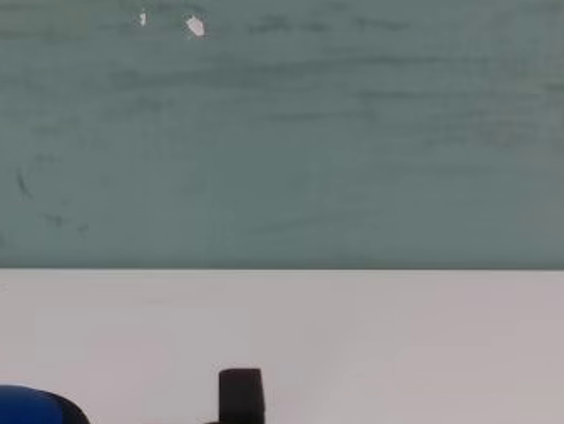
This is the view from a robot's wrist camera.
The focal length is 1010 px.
Question: distance the surface at x=107, y=208 and the surface at x=231, y=240
Answer in centimeters.
Answer: 6.8 centimeters.

Question: How far is the surface at x=352, y=42 away from the surface at x=315, y=138, in centimeters?
Answer: 4.9 centimeters.

Question: In this picture, how far from the camera is the surface at x=161, y=369, in centimeters?
Answer: 41.5 centimeters.

Question: Report the depth value at the surface at x=352, y=42. Answer in centimeters.
Answer: 47.4 centimeters.

Question: Am I right that the surface at x=365, y=384 is closer to the camera than the surface at x=107, y=208, or not? Reply YES or NO.
Answer: YES.

Question: Tell me the distance from the viewpoint to the surface at x=315, y=138. Answer in centimeters.
Answer: 49.2 centimeters.

Question: the depth at the surface at x=228, y=240, in centimeters?
Answer: 51.9 centimeters.

